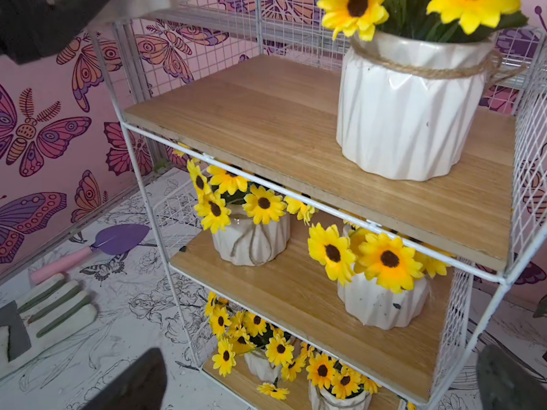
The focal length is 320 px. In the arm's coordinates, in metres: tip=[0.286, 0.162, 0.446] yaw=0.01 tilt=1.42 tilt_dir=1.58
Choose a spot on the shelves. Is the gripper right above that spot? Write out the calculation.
Shelves: at (268, 113)
Where the gripper would land: below the picture
Gap right in the picture ≈ -0.047 m
Gap up in the picture ≈ 0.203 m
Picture right, in the arm's axes = (cos(yaw), sin(yaw)) = (cos(0.01), sin(0.01)) = (1.000, 0.010)
Picture up, in the arm's axes = (-sin(yaw), cos(yaw)) = (-0.010, 1.000)
Move = gap right × picture right + gap up × picture up = -0.047 × (1.000, 0.010) + 0.203 × (-0.010, 1.000) = (-0.049, 0.203) m
Goal = tip + move = (0.286, 0.162) + (-0.049, 0.203) = (0.237, 0.365) m
Length of the move = √((-0.049)² + 0.203²) = 0.209 m
Lined up (within 0.02 m)? 0.209 ≥ 0.02, so no
